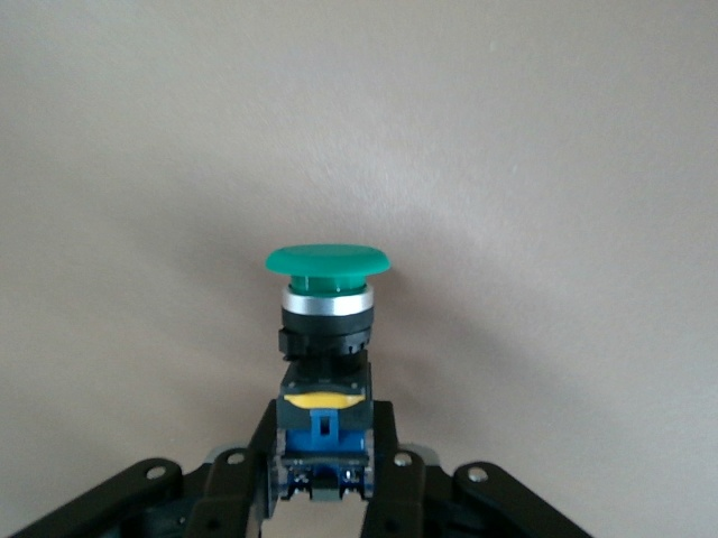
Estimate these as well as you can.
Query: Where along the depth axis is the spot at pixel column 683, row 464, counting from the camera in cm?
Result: around 19.7 cm
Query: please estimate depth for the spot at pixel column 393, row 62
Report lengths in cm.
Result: around 18.6 cm
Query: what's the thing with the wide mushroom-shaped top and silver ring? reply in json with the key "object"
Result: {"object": "push button"}
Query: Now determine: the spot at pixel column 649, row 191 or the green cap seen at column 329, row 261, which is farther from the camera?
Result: the spot at pixel column 649, row 191
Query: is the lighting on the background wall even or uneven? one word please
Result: uneven
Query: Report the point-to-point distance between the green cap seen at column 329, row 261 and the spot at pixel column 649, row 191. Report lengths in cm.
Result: around 15.0 cm
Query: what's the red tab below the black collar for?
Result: the tab below the black collar is actually yellow, not red, and its purpose isn't clear from the photo.
